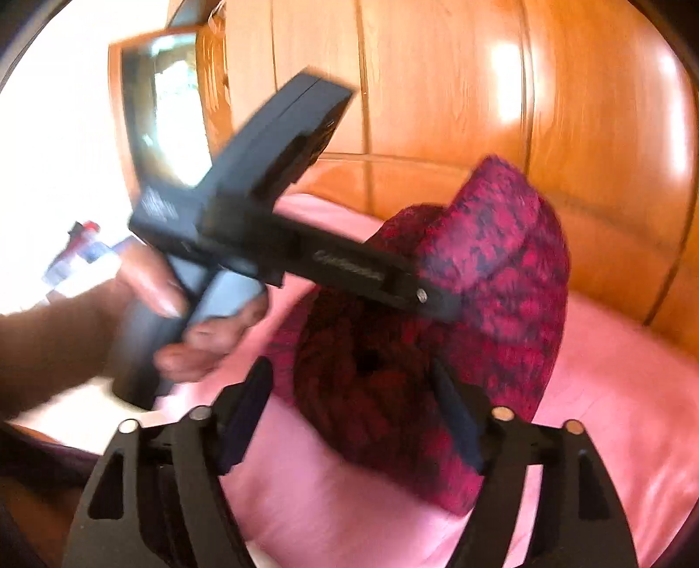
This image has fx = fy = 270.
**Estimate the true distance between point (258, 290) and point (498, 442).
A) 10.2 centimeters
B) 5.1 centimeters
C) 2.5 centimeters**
A

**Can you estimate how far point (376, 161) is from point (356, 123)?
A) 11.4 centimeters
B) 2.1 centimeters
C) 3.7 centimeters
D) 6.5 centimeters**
A

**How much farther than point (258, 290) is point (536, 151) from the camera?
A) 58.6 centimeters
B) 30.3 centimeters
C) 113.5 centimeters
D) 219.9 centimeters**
B

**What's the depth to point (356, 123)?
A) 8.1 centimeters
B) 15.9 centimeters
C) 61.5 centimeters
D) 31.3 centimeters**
C

